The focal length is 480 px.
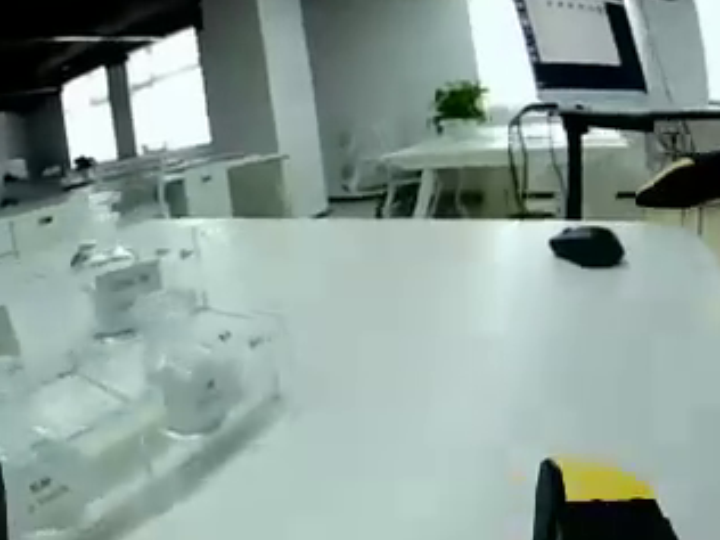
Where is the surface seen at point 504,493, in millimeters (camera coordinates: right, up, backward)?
(78, -113, -220)

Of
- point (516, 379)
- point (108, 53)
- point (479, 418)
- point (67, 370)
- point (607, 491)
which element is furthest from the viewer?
point (108, 53)

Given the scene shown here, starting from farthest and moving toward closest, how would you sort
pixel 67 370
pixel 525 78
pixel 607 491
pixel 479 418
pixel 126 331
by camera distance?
pixel 525 78, pixel 479 418, pixel 126 331, pixel 67 370, pixel 607 491

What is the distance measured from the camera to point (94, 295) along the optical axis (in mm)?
251

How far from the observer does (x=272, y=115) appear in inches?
161.09

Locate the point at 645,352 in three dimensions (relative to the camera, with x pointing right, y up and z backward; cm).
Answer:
(22.4, -6.6, -32.3)

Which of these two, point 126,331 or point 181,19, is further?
point 181,19

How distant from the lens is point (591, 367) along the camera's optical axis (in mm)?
319

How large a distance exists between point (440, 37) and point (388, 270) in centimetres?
475.2

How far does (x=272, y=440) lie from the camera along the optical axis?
0.923 ft

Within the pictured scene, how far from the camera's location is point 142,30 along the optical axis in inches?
181.06

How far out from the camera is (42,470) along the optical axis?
175 millimetres

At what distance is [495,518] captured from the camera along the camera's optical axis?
205mm

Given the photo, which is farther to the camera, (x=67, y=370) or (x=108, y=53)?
(x=108, y=53)

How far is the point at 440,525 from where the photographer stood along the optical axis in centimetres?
20.6

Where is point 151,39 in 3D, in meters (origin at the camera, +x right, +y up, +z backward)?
(-2.339, 2.676, -4.739)

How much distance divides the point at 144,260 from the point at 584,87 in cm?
85.0

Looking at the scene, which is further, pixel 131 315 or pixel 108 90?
pixel 108 90

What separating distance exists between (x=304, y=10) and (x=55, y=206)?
4.231 m

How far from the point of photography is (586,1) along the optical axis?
0.818 meters

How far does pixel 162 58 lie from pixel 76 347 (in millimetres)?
5569

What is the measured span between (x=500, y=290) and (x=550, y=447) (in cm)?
24.8

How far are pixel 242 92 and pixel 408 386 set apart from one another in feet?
14.254
